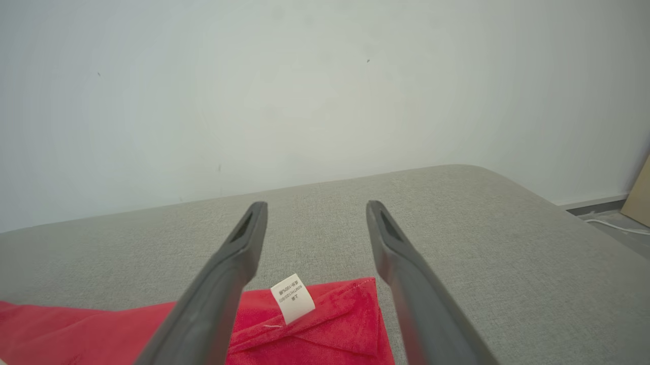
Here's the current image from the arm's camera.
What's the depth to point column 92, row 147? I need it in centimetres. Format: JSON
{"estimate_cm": 55}
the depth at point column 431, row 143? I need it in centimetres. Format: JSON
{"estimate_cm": 63}
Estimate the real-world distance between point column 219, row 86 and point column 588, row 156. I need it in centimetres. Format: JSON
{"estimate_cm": 103}
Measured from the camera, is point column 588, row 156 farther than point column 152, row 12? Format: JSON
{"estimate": true}
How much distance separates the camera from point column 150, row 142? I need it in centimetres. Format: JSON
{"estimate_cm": 56}
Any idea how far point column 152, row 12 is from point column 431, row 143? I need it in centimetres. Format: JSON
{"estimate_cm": 66}
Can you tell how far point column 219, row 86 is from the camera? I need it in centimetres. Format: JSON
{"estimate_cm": 53}
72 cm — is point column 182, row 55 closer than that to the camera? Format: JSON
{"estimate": true}
